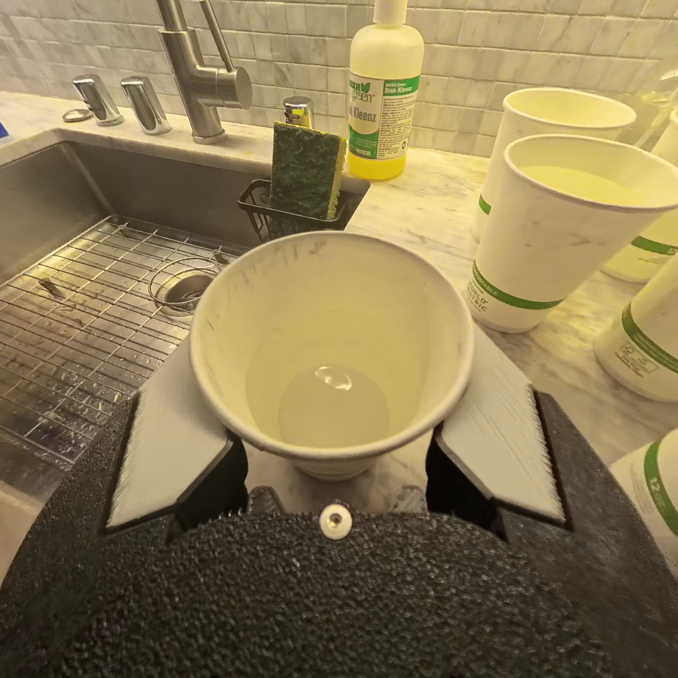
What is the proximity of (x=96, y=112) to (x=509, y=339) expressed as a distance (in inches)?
27.63

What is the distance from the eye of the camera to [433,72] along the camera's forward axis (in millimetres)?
365

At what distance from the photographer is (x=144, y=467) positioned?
6.4cm

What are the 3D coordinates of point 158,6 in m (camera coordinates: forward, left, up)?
(0.341, 0.216, 0.398)

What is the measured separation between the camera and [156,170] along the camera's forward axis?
486 millimetres

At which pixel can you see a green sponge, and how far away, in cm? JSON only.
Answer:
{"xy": [304, 172], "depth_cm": 37.9}

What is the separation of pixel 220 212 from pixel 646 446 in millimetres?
591

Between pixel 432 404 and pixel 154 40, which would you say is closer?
pixel 432 404

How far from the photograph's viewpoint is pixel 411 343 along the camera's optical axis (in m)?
0.125

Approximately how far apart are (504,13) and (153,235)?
25.16 inches

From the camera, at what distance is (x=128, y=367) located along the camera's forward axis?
1.343 feet

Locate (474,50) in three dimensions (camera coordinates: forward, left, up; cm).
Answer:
(33.8, -16.1, 34.3)

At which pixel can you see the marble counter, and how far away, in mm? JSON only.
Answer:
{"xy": [422, 220], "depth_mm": 321}

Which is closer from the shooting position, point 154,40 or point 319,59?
point 319,59

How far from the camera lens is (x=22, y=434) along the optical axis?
0.347 m

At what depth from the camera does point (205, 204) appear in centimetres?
51.0

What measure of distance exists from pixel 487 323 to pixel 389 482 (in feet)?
0.478

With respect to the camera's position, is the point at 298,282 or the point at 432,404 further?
the point at 298,282

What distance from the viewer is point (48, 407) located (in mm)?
371

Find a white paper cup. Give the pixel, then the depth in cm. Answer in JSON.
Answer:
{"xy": [330, 352], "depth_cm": 14.9}
